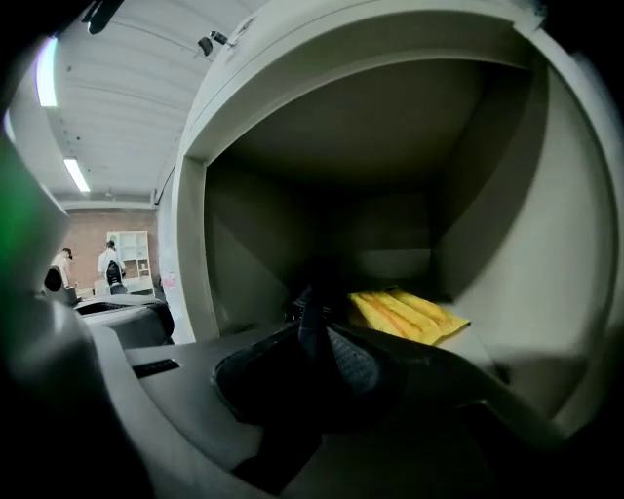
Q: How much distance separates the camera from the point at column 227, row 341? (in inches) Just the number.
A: 2.5
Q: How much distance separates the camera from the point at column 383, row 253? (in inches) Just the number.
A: 16.1
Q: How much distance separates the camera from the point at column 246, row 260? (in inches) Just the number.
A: 7.9
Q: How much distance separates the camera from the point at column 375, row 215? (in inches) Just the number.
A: 15.9
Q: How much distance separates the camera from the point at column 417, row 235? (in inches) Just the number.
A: 14.1
